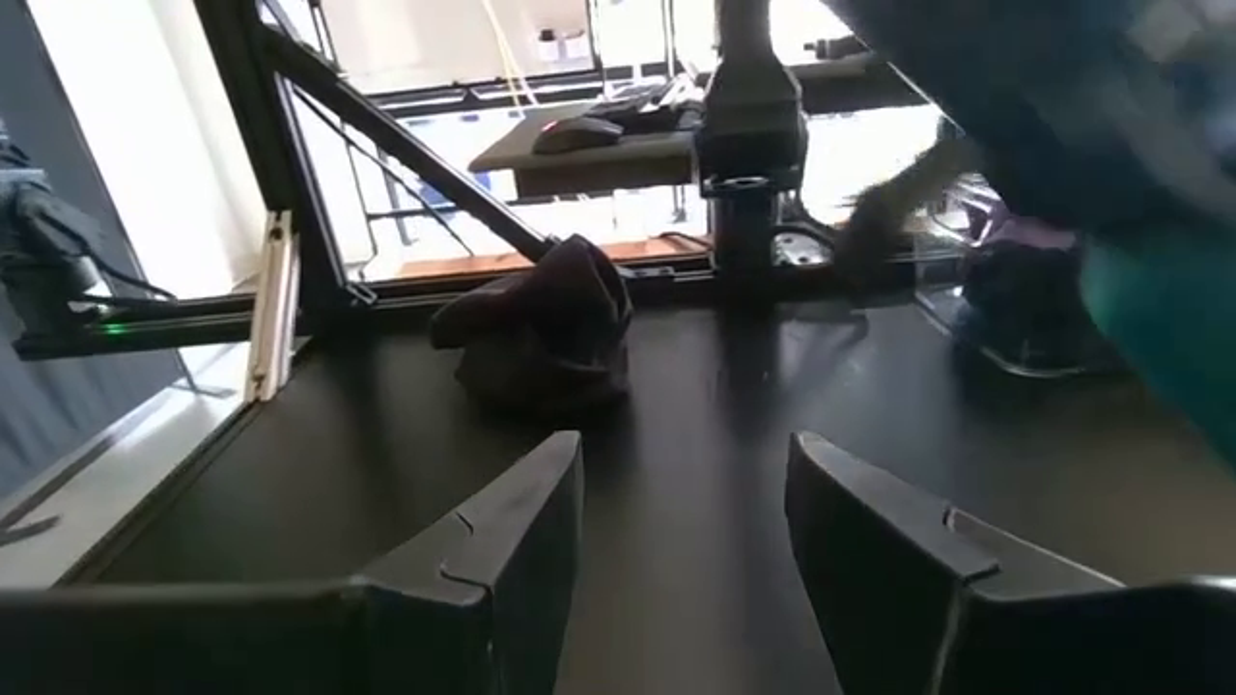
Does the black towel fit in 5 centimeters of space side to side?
No.
